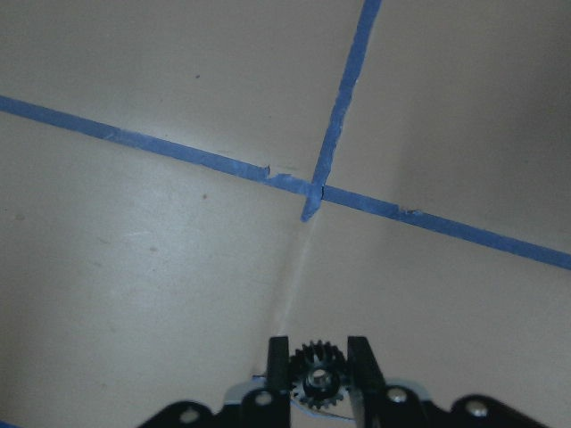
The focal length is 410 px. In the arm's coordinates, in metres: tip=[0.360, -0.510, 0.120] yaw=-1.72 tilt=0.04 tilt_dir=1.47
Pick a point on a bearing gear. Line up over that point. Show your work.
Bearing gear: at (318, 366)
Spot straight below the gripper: (317, 363)
Offset right in the picture ≈ 0.000 m
Offset up in the picture ≈ 0.007 m
Picture right, in the arm's axes = (cos(yaw), sin(yaw)) = (cos(-1.72), sin(-1.72)) = (-0.149, -0.989)
Picture up, in the arm's axes = (-sin(yaw), cos(yaw)) = (0.989, -0.149)
Move = offset right × picture right + offset up × picture up = 0.000 × (-0.149, -0.989) + 0.007 × (0.989, -0.149) = (0.007, -0.001) m
Target = tip + move = (0.360, -0.510) + (0.007, -0.001) = (0.367, -0.511) m
Distance to move = √(0.007² + (-0.001)²) = 0.007 m
Lined up already (within 0.02 m)? 0.007 < 0.02, so yes
